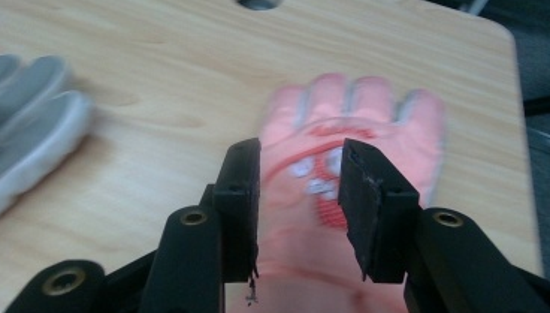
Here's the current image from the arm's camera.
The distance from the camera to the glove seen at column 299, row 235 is 14.5 cm.
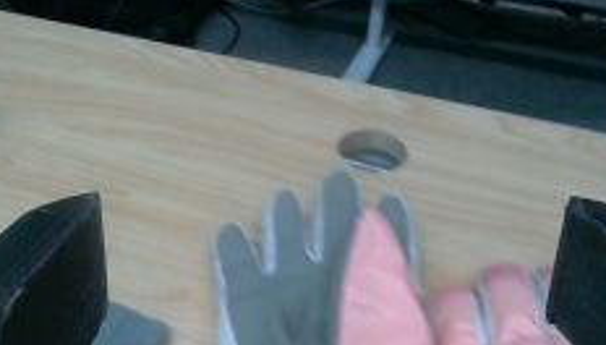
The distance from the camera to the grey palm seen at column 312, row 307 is 25.7 cm.
